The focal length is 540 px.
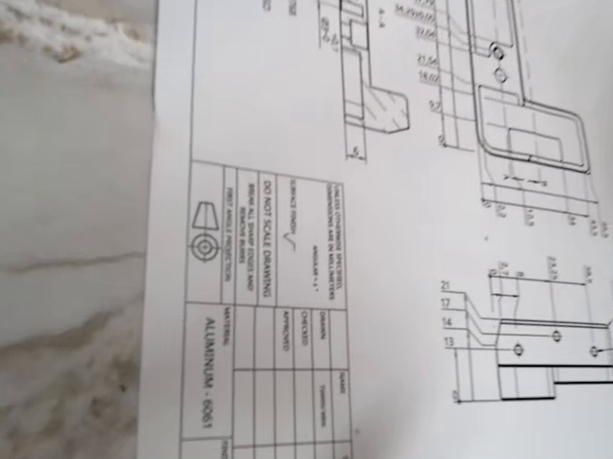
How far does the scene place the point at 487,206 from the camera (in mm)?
157

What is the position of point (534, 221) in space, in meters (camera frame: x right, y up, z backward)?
(0.070, 0.002, -0.163)

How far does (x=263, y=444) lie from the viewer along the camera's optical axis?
114 millimetres

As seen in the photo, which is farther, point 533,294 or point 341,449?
point 533,294

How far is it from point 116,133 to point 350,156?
0.057 m

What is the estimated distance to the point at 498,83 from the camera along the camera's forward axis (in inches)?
6.76

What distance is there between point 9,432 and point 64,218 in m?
0.039

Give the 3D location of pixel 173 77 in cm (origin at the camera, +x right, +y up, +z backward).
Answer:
(-3.0, 3.2, -12.8)

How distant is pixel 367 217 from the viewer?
0.139m

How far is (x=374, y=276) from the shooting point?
0.136m

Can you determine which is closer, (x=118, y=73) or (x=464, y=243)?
(x=118, y=73)

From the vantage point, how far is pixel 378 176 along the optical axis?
0.473 feet

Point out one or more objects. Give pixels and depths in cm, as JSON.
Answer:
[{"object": "line drawing", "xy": [404, 179], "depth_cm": 14.7}]

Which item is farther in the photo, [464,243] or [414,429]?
[464,243]

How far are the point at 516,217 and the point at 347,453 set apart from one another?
0.276 feet

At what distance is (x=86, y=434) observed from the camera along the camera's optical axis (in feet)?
0.335

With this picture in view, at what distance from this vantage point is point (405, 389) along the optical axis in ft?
0.430
